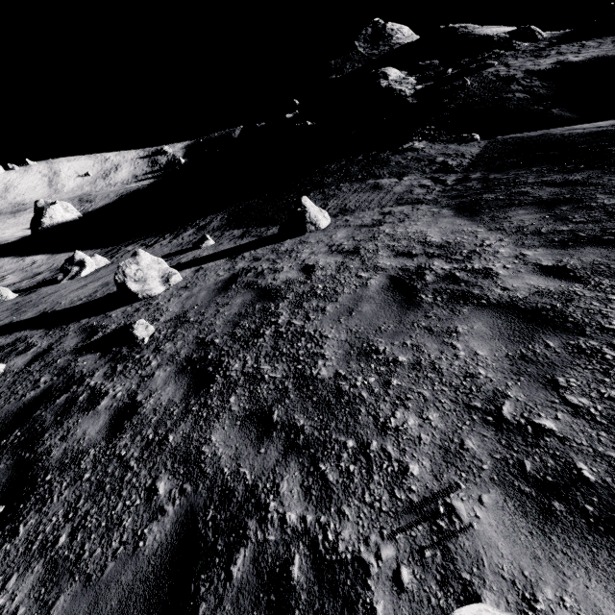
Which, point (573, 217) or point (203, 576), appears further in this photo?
point (573, 217)

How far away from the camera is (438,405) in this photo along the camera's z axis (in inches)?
107

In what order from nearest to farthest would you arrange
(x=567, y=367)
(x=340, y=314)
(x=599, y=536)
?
1. (x=599, y=536)
2. (x=567, y=367)
3. (x=340, y=314)

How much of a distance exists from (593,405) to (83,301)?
11.7 m

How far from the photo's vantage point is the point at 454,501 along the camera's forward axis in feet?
6.73

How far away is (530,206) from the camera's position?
6223mm

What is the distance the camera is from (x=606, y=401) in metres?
2.34

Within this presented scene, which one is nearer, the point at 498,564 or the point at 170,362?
the point at 498,564

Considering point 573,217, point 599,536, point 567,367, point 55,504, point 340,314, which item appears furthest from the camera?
point 573,217

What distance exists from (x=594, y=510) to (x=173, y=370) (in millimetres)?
4529

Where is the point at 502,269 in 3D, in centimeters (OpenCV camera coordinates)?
(278, -54, 440)

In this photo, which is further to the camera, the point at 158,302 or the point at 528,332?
the point at 158,302

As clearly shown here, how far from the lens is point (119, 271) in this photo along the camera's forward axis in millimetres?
8297

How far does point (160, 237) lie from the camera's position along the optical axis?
19.7 metres

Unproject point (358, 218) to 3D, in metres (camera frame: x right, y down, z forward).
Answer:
(1.61, -2.79, 9.66)

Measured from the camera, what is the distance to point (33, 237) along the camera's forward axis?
3102cm

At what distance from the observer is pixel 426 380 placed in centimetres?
299

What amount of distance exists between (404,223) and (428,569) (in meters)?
7.14

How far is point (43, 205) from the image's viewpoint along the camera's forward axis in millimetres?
30844

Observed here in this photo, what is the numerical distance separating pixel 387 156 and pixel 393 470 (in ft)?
56.7

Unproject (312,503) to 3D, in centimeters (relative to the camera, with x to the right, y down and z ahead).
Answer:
(4, 146, 230)

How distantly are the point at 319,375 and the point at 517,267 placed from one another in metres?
3.25

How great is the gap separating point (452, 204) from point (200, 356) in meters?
7.36
